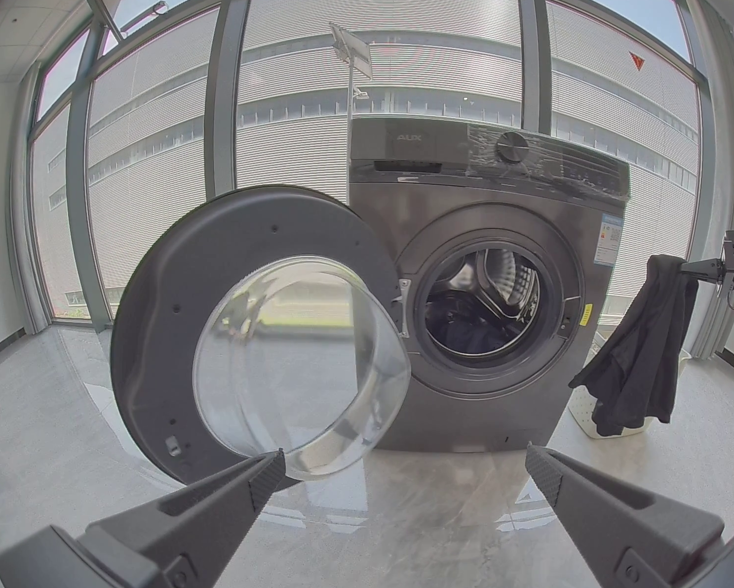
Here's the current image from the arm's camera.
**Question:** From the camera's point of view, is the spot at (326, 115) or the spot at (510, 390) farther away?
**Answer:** The spot at (326, 115)

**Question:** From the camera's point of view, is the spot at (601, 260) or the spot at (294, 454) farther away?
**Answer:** The spot at (601, 260)

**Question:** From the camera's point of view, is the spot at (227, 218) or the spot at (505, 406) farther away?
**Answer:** The spot at (505, 406)

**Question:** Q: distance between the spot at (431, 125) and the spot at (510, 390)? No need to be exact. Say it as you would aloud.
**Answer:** Sixty-one centimetres

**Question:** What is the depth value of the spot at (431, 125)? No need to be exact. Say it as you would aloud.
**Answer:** Forty-one centimetres

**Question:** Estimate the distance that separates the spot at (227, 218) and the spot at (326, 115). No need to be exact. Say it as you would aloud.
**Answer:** One hundred fifteen centimetres

